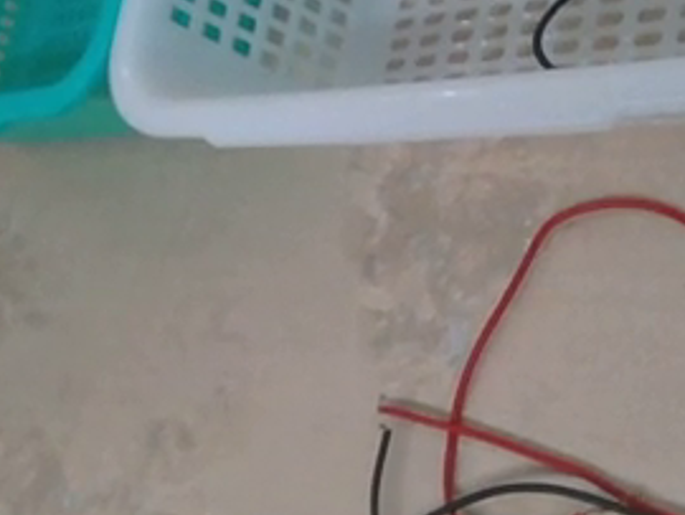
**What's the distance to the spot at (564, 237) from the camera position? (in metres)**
0.356 meters

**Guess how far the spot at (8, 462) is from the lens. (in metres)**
0.516 meters

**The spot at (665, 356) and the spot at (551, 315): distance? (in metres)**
0.044 meters

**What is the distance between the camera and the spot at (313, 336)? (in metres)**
0.415 meters

